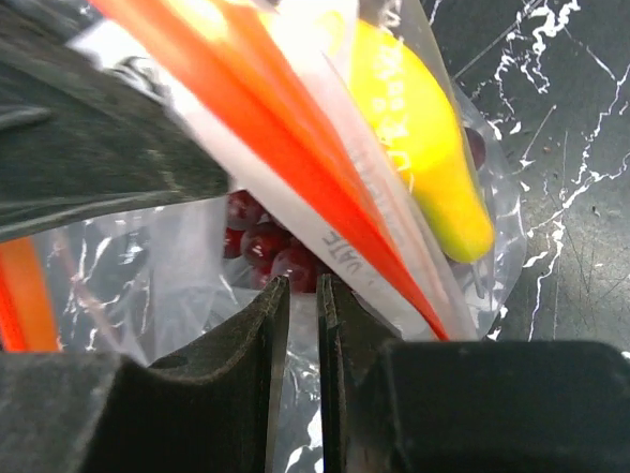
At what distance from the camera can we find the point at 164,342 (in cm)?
26.3

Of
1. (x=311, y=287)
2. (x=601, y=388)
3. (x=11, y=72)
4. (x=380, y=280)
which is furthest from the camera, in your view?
(x=311, y=287)

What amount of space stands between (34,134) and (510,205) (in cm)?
17.3

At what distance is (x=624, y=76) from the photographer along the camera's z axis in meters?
0.167

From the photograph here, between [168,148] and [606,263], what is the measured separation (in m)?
0.170

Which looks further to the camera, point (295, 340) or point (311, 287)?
point (295, 340)

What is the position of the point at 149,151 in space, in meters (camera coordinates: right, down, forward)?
(-0.033, -0.017, 0.084)

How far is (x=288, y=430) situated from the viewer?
0.223m

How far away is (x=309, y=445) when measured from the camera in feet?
0.713

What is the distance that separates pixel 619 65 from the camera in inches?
6.62

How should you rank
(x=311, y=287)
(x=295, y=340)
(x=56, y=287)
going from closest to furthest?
1. (x=311, y=287)
2. (x=295, y=340)
3. (x=56, y=287)

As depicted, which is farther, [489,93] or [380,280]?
[489,93]

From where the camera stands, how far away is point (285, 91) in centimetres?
8.2

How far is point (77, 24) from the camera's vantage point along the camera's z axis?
8.0cm

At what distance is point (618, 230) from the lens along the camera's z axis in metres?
0.164

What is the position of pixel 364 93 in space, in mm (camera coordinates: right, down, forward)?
(14, -40, 119)

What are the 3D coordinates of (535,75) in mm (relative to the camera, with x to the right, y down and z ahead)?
(98, -71, 182)

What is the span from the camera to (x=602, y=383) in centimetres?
3.2

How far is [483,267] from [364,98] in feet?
0.345

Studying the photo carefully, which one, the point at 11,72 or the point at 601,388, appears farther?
the point at 11,72

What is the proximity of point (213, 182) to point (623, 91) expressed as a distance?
6.81 inches

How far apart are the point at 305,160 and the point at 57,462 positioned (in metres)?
0.068

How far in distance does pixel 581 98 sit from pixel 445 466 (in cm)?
19.3
